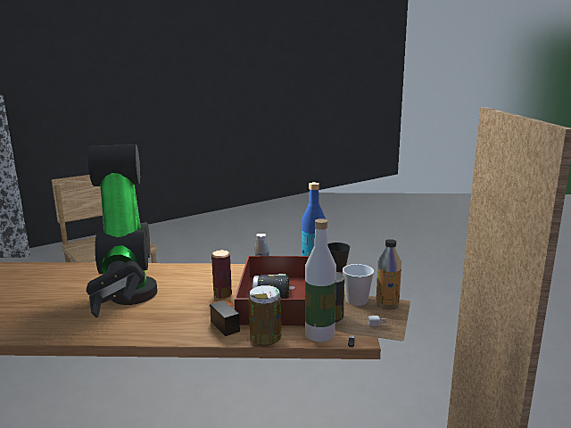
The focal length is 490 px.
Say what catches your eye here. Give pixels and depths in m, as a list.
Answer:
- cup (339,254): 1.583 m
- jar (265,315): 1.166 m
- can (221,274): 1.413 m

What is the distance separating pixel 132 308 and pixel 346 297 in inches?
23.75

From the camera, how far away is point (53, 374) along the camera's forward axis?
2.502 m

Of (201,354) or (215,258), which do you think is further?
(215,258)

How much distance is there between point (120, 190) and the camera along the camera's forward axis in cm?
122.1

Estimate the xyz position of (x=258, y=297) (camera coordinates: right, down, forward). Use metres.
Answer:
(-0.064, 0.197, 1.163)

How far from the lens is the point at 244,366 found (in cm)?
253.4

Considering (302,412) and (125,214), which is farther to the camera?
(302,412)

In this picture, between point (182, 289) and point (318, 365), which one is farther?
point (318, 365)

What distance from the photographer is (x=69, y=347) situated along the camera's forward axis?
1.214 metres

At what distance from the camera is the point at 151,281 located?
148.0 cm

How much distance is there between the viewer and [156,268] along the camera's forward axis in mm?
1659

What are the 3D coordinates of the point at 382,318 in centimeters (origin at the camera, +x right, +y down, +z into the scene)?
(25.4, 27.6, 128.2)

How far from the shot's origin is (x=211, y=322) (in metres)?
1.305

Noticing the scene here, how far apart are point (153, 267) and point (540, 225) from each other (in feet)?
3.891

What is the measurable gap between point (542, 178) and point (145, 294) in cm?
108.0

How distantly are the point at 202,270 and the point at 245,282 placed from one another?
23.1 centimetres

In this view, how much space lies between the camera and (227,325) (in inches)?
48.64
